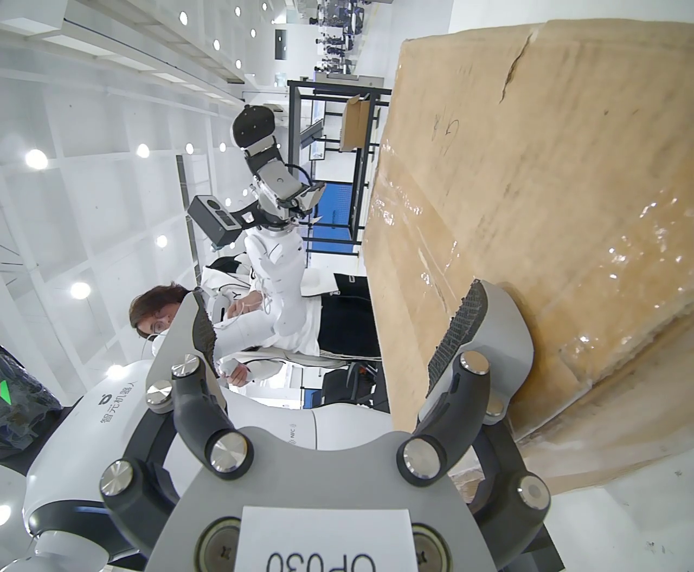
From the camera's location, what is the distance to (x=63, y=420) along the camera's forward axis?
415 millimetres

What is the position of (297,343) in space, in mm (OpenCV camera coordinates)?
(-115, 232, 912)

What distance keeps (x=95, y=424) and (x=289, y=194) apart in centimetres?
42.3

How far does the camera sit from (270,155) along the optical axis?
0.35 m

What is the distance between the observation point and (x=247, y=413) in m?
0.46

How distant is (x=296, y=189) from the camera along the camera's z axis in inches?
13.92

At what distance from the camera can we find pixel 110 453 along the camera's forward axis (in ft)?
1.09

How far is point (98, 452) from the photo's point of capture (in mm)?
330

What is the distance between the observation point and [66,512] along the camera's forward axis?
29.3 cm

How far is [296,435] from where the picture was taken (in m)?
0.43

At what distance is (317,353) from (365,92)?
46.74 inches

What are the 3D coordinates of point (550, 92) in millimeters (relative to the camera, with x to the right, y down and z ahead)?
(81, -68, 85)

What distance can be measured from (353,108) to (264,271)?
1024 mm

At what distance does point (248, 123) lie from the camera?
30.6 centimetres

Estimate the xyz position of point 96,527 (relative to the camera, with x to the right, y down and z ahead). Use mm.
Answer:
(-301, 327, 303)
